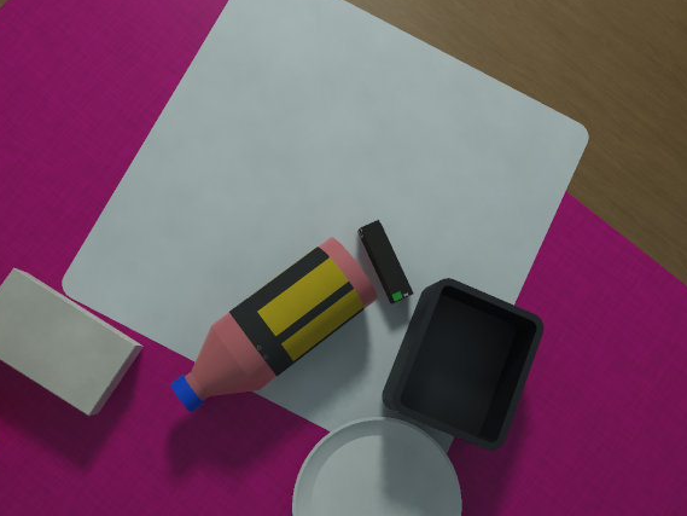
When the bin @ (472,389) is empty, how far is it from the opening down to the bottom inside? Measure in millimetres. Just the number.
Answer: 56
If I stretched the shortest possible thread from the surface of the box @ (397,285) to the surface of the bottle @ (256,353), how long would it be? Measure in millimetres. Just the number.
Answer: 16
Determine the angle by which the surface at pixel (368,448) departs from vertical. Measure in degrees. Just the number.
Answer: 90
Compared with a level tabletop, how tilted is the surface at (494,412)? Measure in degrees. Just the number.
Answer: 90
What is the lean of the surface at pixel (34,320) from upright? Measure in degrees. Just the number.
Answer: 90
